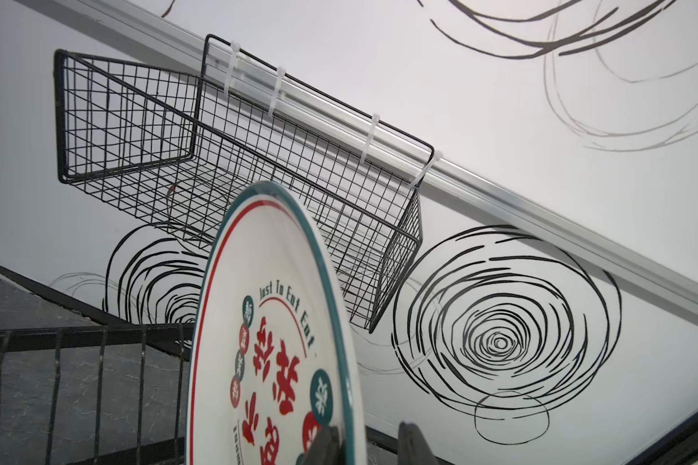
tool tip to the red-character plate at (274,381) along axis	3.8 centimetres
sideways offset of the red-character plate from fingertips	4.4 centimetres left
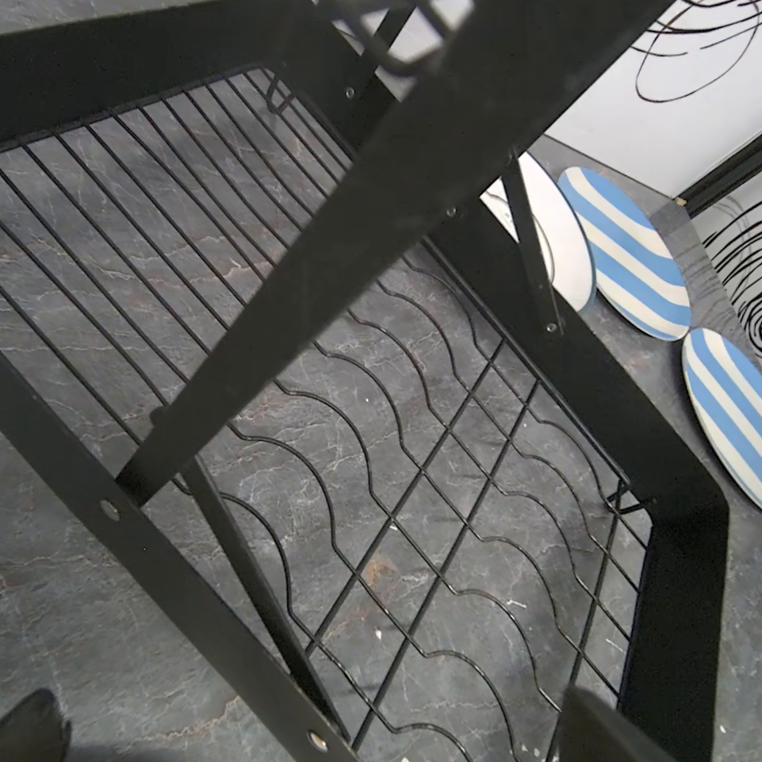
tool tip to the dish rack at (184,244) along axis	23.5 centimetres
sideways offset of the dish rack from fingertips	7.1 centimetres left
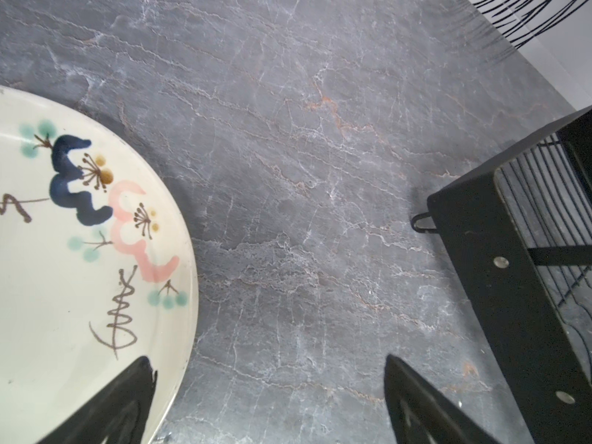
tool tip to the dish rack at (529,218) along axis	19.1 centimetres
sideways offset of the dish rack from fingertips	29.5 centimetres right
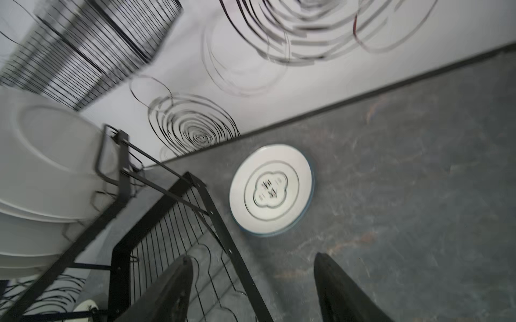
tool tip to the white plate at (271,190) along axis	26.7 centimetres
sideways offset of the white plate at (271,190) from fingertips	3.8 centimetres right
